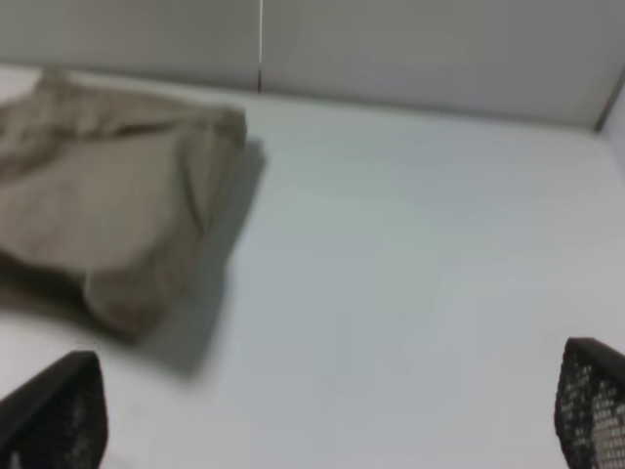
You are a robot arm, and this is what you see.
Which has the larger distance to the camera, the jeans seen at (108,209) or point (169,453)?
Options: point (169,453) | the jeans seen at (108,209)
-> the jeans seen at (108,209)
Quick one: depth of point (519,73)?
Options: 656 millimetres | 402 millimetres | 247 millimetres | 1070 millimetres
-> 656 millimetres
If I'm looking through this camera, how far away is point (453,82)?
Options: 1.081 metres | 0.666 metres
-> 0.666 metres
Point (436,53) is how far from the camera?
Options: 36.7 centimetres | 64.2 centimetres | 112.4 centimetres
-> 64.2 centimetres
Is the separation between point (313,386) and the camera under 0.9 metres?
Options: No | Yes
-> Yes
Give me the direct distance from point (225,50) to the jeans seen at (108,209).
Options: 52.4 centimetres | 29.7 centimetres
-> 29.7 centimetres
